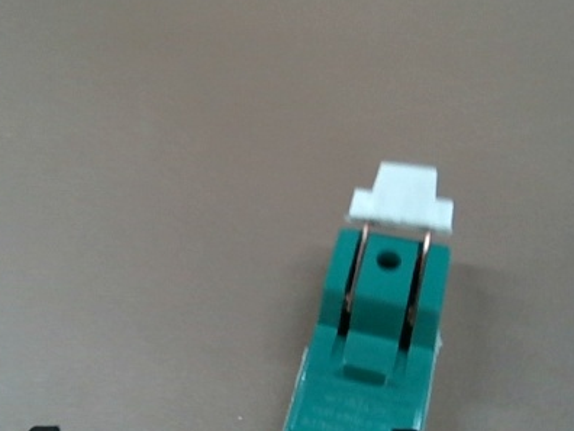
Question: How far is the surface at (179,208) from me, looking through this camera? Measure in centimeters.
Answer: 28.9 centimeters

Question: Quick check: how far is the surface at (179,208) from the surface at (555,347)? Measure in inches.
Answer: 7.2 inches

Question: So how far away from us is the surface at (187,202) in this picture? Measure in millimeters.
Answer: 291 millimeters

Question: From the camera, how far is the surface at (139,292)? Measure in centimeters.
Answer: 25.9 centimeters

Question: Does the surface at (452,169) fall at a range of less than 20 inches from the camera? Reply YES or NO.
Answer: YES

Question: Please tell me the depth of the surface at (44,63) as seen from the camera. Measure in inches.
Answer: 14.9 inches

